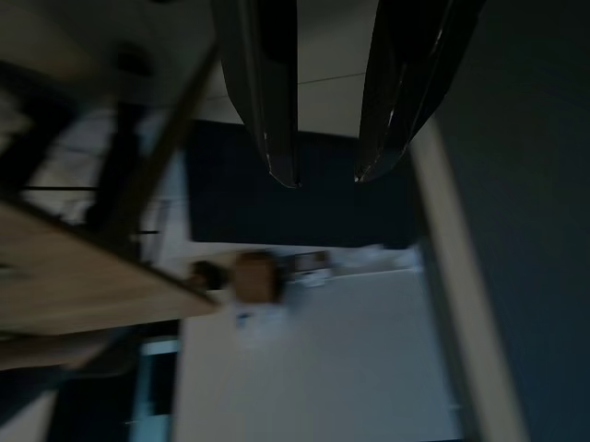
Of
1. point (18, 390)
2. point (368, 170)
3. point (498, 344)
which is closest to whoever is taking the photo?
point (368, 170)

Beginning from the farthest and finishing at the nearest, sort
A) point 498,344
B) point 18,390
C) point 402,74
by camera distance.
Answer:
point 18,390 → point 498,344 → point 402,74

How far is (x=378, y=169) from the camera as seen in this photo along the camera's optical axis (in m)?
0.095

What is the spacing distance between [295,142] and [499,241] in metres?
0.417

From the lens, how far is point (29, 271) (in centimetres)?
42.0

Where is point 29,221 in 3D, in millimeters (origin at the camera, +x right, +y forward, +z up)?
(-236, 328, 5)

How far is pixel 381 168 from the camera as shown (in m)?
0.094

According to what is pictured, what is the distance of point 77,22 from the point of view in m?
0.847

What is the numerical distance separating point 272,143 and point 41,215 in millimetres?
338

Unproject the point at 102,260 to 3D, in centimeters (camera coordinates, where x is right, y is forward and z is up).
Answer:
(-20.9, 40.4, -3.6)

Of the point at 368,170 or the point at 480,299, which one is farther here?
the point at 480,299

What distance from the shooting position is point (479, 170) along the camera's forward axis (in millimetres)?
473

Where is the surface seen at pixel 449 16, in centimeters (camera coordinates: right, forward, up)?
(2.6, 6.1, 3.5)

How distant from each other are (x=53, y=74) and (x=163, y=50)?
312 mm

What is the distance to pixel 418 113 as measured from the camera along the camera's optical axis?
77mm

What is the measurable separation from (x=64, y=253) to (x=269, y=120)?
15.50 inches

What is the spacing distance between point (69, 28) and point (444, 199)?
91.2cm

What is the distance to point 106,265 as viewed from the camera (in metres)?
0.417

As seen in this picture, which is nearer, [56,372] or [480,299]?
[480,299]

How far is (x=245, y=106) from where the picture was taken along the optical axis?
0.245 ft

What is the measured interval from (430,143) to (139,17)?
0.716 metres

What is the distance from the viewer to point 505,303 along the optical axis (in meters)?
0.391

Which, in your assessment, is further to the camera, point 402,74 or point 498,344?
point 498,344
